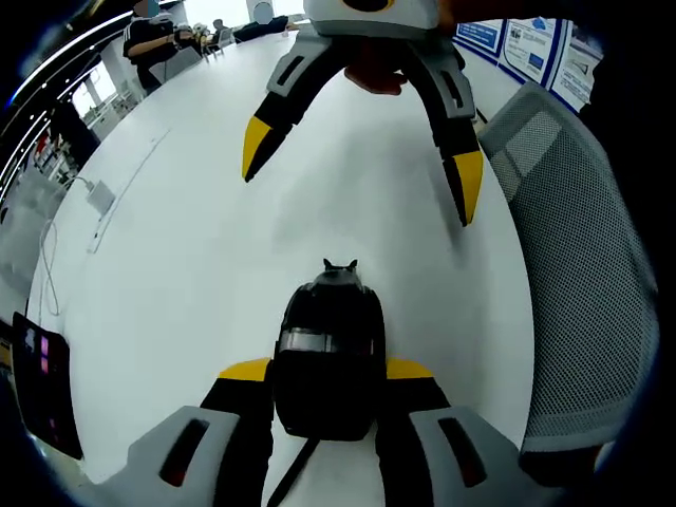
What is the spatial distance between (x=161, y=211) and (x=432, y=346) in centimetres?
33.1

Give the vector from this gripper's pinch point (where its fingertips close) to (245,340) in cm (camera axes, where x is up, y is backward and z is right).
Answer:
(-0.7, -4.2, -7.1)

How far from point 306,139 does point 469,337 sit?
0.283 meters

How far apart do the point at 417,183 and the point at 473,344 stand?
172 millimetres

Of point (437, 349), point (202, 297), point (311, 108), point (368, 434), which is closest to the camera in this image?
point (368, 434)

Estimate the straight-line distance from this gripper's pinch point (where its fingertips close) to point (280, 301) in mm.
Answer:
75

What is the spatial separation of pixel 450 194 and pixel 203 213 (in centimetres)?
27.2

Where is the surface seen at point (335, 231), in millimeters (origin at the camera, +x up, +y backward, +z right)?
(22, -196, 3)

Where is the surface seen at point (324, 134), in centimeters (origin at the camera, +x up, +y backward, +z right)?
(16.0, -26.0, -0.9)

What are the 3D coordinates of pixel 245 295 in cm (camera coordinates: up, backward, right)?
(-3.2, -17.4, -7.1)

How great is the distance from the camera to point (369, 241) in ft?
0.630

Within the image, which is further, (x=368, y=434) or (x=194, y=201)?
(x=194, y=201)

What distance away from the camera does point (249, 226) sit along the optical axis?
0.662 ft

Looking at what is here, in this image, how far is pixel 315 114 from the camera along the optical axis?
285 millimetres

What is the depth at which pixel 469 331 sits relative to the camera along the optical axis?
0.156 m

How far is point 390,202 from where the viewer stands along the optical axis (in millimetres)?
210

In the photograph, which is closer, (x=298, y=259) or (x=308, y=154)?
(x=298, y=259)

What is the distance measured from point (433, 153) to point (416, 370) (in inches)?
10.22

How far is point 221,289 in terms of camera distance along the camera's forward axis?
176mm

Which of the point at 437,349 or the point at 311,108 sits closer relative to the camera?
the point at 437,349

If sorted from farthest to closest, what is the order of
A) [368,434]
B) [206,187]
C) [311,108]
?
[311,108], [206,187], [368,434]

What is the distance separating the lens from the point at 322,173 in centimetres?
22.8

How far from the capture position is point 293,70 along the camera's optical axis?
112mm

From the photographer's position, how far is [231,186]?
0.227 meters

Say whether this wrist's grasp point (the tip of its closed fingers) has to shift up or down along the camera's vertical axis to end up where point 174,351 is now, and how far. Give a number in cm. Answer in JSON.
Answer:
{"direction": "down", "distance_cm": 2.6}

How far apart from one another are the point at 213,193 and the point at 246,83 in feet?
1.256

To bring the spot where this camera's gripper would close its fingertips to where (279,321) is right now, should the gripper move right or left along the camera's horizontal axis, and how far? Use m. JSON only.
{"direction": "left", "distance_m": 0.044}
